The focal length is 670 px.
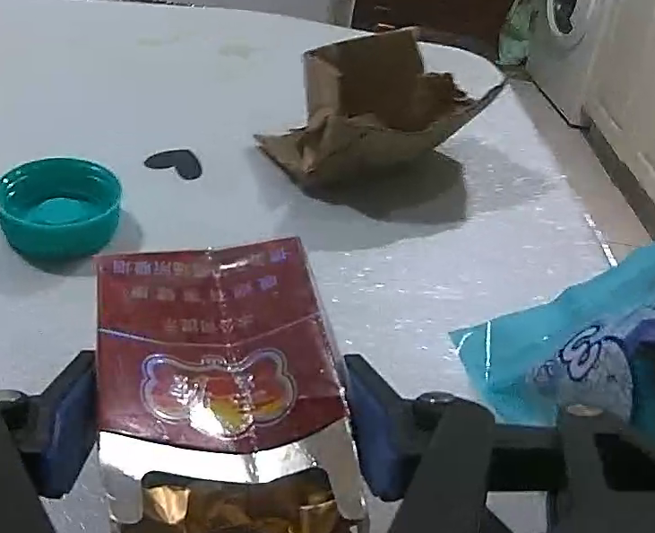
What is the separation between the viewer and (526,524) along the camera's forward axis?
0.586 ft

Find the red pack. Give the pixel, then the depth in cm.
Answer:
(219, 347), 14.2 cm

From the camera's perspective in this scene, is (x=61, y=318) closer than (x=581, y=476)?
No

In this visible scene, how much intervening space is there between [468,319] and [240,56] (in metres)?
0.257

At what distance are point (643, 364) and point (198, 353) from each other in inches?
4.19

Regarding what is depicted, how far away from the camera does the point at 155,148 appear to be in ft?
1.019

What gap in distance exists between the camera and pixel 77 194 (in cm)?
25.7

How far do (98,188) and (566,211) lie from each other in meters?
0.230

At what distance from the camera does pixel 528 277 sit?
280mm

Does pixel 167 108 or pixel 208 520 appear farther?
pixel 167 108

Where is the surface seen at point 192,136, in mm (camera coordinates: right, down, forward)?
(-67, -65, 325)

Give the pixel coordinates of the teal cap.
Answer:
(58, 205)

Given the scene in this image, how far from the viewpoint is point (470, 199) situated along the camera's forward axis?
1.060 ft

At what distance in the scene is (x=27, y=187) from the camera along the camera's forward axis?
247 mm

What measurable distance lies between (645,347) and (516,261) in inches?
5.48

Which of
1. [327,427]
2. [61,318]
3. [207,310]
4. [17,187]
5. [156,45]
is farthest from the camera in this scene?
[156,45]

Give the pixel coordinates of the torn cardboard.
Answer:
[372,118]

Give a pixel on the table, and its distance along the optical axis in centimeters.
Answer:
[45,60], 37.4 centimeters

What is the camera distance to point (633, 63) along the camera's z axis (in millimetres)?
2021

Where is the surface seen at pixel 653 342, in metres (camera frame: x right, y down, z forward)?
(0.080, 0.019, 0.149)

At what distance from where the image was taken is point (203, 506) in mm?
118
